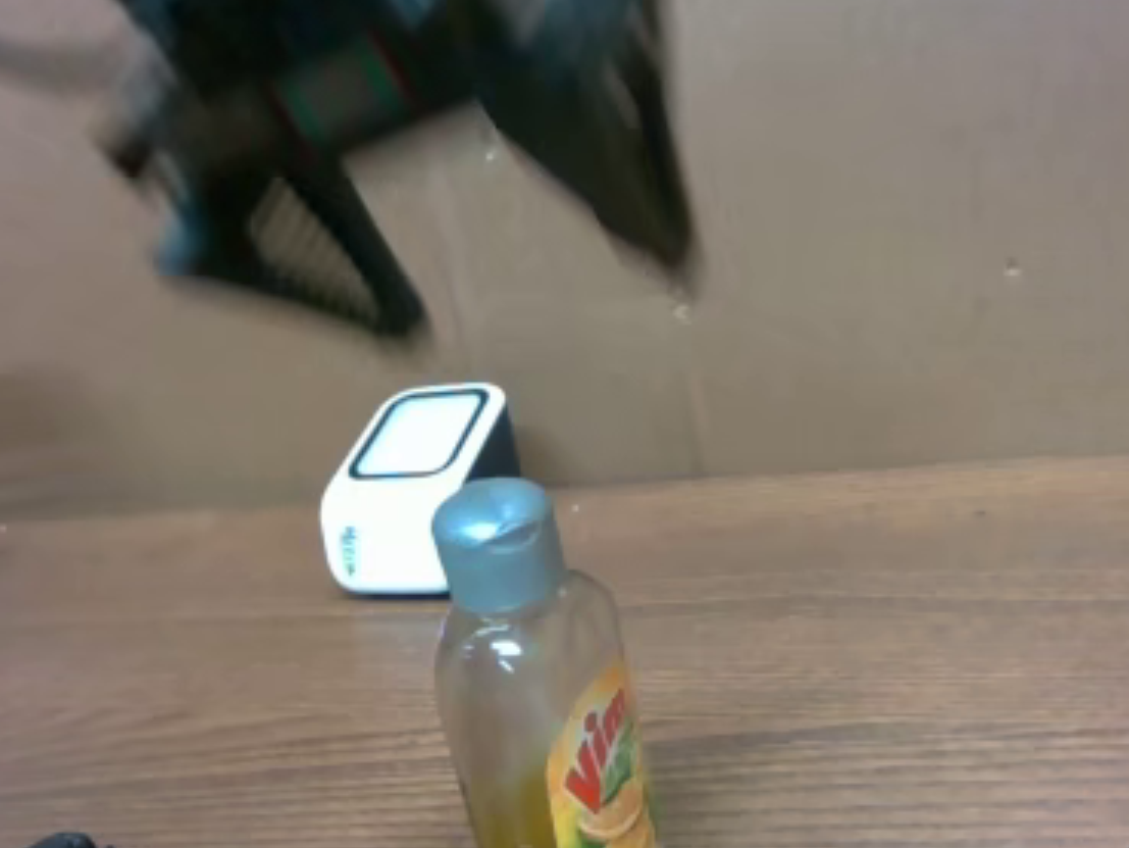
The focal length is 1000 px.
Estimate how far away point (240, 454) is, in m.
0.75
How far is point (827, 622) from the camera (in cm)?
47.2
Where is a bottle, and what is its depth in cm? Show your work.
Location: (536, 699)
Opposite edges: (456, 770), (635, 728)
Span in the image = √((635 − 456)² + (770 − 728)²) = 184 px
Actual span ≈ 5.0 cm
Distance from the camera = focal length × actual span / span in the image = 1000 × 5.0 / 184 = 27.2 cm
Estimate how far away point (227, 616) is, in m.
0.59
